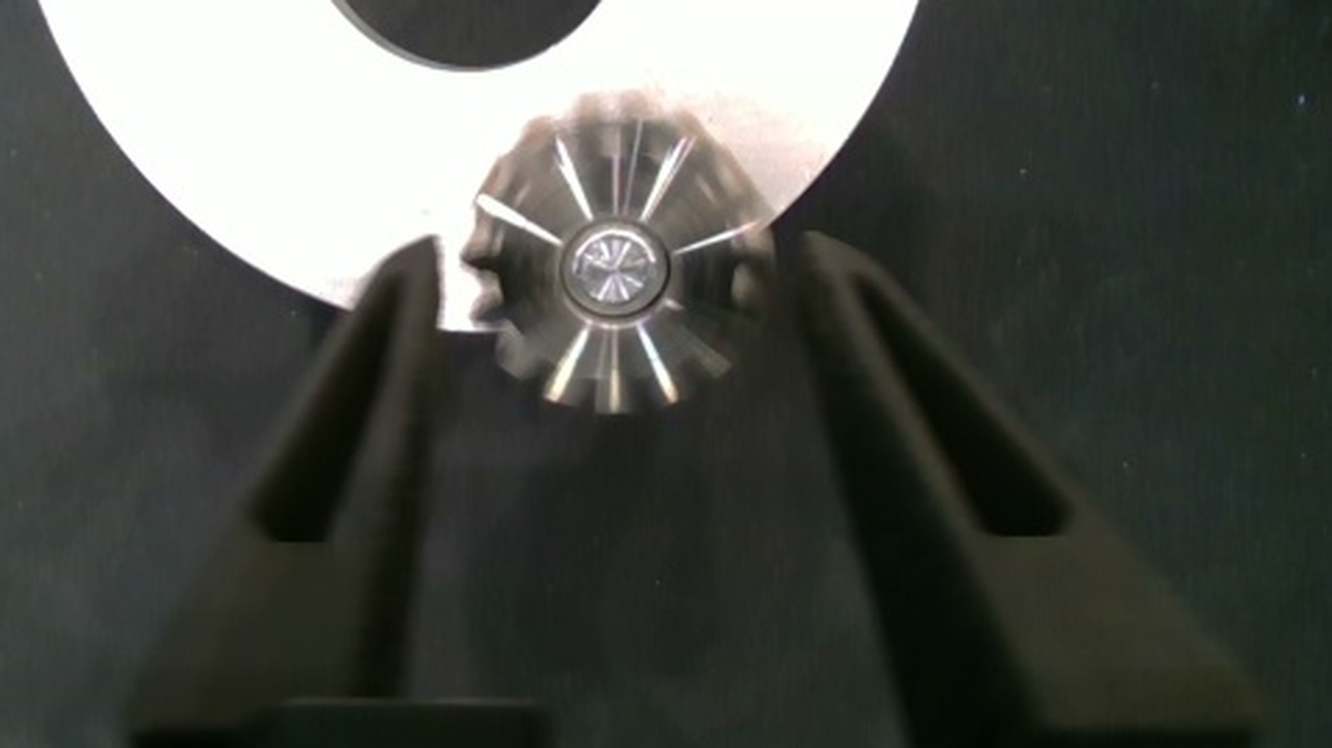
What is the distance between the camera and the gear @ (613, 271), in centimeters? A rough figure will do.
11 cm.
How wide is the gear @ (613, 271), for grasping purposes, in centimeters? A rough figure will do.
4 cm.
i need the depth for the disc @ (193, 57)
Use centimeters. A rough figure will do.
14 cm.
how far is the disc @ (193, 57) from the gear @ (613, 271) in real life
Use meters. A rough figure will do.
0.08 m.
